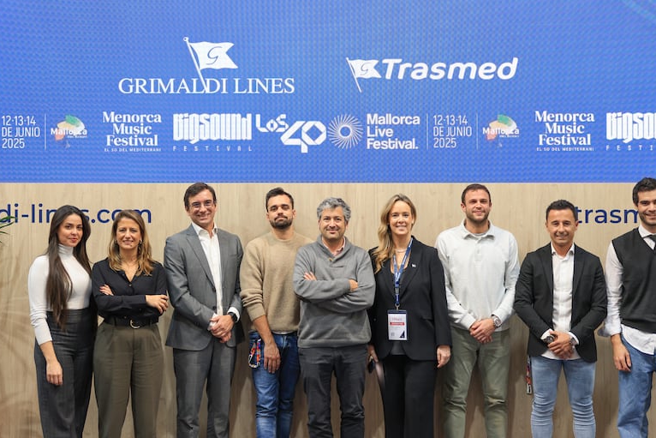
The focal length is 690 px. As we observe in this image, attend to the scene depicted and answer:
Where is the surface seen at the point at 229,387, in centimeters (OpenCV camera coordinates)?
(-59, 101, 413)

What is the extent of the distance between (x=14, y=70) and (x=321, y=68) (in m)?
2.02

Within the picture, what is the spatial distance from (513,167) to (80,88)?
2.88m

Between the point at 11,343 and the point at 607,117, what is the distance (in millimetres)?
4150

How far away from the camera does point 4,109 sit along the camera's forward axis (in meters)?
4.58

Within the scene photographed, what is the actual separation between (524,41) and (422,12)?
691mm

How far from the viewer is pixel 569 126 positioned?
4536 mm

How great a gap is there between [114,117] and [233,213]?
101 cm

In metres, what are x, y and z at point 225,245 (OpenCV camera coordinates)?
(-0.61, 0.16, 4.16)

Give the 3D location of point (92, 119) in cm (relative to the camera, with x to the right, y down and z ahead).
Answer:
(-155, -65, 458)

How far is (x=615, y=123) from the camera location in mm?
4535

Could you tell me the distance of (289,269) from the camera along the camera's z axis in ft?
13.5

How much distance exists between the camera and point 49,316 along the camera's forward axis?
362 centimetres

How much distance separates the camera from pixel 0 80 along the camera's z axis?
4.59 metres

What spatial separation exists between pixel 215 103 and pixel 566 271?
2.44 m

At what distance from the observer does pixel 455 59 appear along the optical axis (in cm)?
456

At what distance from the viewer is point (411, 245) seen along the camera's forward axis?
4.04m

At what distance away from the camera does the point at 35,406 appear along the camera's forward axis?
448 cm
